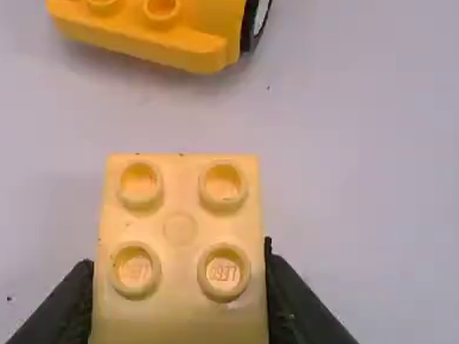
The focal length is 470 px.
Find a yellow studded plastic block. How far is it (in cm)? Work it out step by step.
Pixel: (180, 326)
Edge pixels: (95, 274), (263, 274)
Apparent size = 263 − 95 = 168 px
True size ≈ 3.0 cm
Depth = focal length × true size ÷ apparent size = 470 × 3.0 ÷ 168 = 8.4 cm
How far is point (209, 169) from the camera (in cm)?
9.2
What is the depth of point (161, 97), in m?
0.129
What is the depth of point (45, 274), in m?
0.109
